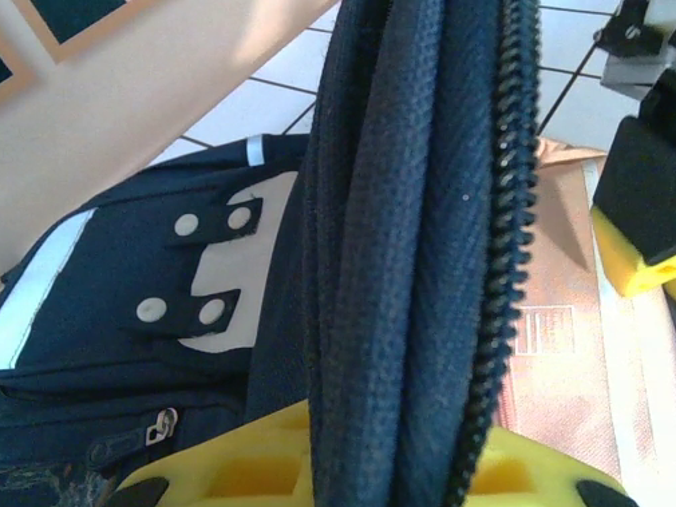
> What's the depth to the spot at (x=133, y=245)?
30.7 cm.
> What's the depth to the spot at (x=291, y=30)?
59.1 cm.
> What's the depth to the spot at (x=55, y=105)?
43.2 cm.
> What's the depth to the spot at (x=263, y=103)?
50.8 cm.
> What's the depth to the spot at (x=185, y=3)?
48.8 cm.
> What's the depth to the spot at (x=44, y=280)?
30.5 cm.
